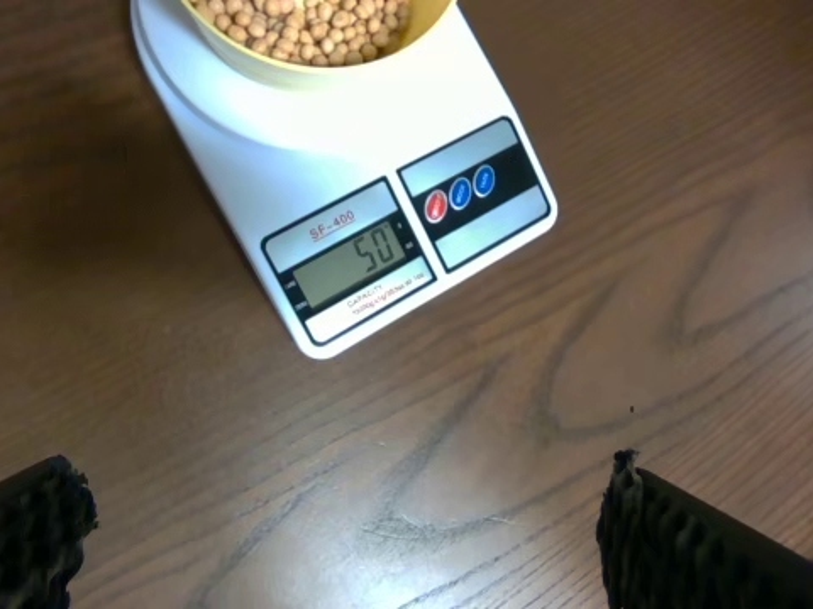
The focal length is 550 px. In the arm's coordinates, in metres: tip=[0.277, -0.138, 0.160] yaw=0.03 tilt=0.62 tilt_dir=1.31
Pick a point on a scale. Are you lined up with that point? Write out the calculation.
Scale: pixel (376, 183)
Spot straight below the gripper: (277, 425)
Gap right in the picture ~ 0.041 m
Gap up in the picture ~ 0.112 m
Picture right, in the arm's axes = (cos(yaw), sin(yaw)) = (cos(0.03), sin(0.03)) = (1.000, 0.030)
Picture up, in the arm's axes = (-sin(yaw), cos(yaw)) = (-0.030, 1.000)
Move = gap right * picture right + gap up * picture up = 0.041 * (1.000, 0.030) + 0.112 * (-0.030, 1.000) = (0.038, 0.113) m
New position = tip + move = (0.277, -0.138) + (0.038, 0.113) = (0.315, -0.025) m
Length of the move = sqrt(0.038**2 + 0.113**2) = 0.119 m
Lined up (within 0.02 m)? 0.119 >= 0.02, so no
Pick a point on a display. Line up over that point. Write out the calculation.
Display: pixel (370, 252)
Spot straight below the gripper: (277, 425)
Gap right in the picture ~ 0.039 m
Gap up in the picture ~ 0.080 m
Picture right, in the arm's axes = (cos(yaw), sin(yaw)) = (cos(0.03), sin(0.03)) = (1.000, 0.030)
Picture up, in the arm's axes = (-sin(yaw), cos(yaw)) = (-0.030, 1.000)
Move = gap right * picture right + gap up * picture up = 0.039 * (1.000, 0.030) + 0.080 * (-0.030, 1.000) = (0.037, 0.081) m
New position = tip + move = (0.277, -0.138) + (0.037, 0.081) = (0.314, -0.057) m
Length of the move = sqrt(0.037**2 + 0.081**2) = 0.089 m
Lined up already (within 0.02 m)? 0.089 >= 0.02, so no
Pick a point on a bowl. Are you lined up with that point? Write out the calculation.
Bowl: pixel (275, 73)
Spot straight below the gripper: (277, 425)
Gap right in the picture ~ -0.009 m
Gap up in the picture ~ 0.132 m
Picture right, in the arm's axes = (cos(yaw), sin(yaw)) = (cos(0.03), sin(0.03)) = (1.000, 0.030)
Picture up, in the arm's axes = (-sin(yaw), cos(yaw)) = (-0.030, 1.000)
Move = gap right * picture right + gap up * picture up = -0.009 * (1.000, 0.030) + 0.132 * (-0.030, 1.000) = (-0.013, 0.132) m
New position = tip + move = (0.277, -0.138) + (-0.013, 0.132) = (0.264, -0.006) m
Length of the move = sqrt((-0.013)**2 + 0.132**2) = 0.133 m
Lined up (within 0.02 m)? 0.133 >= 0.02, so no
